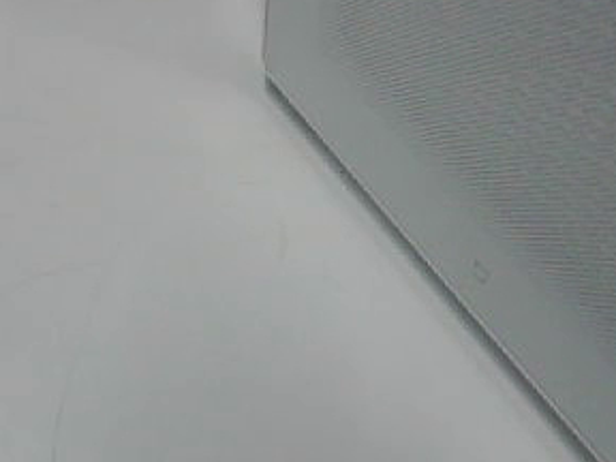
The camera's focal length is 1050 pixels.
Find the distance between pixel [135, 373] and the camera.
424 millimetres
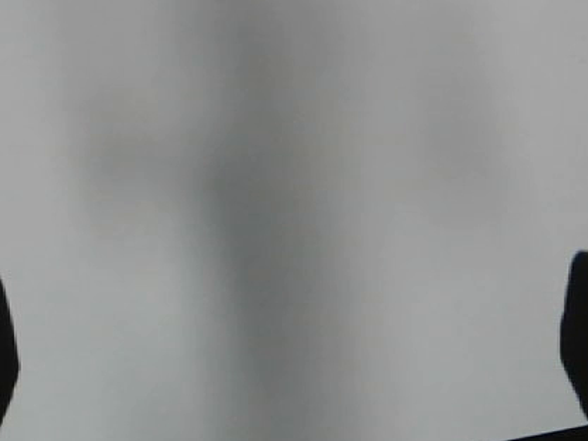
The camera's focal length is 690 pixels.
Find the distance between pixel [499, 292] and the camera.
291 millimetres
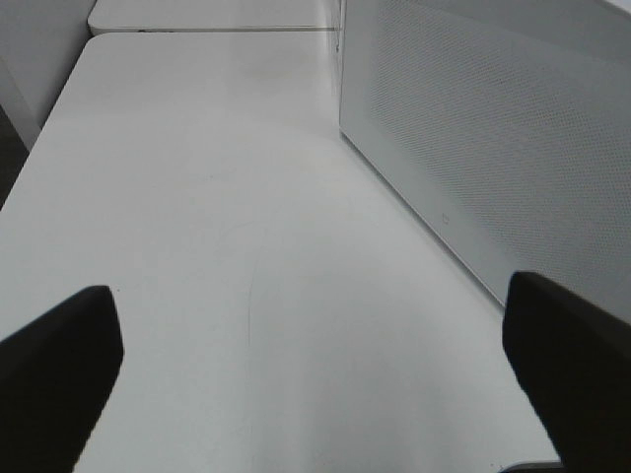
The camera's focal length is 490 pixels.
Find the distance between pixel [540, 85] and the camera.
292 millimetres
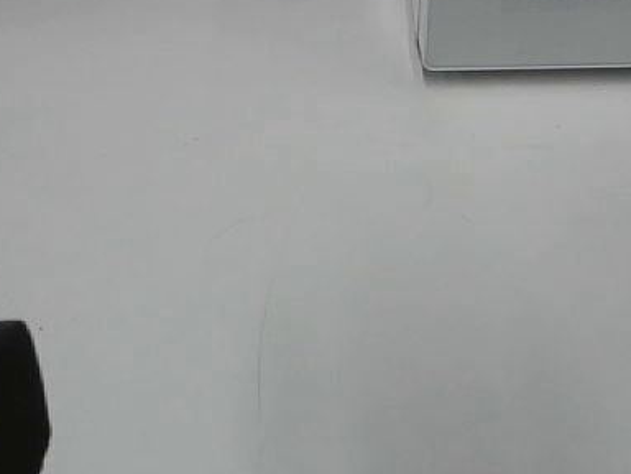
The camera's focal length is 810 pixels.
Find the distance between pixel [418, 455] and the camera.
373 millimetres
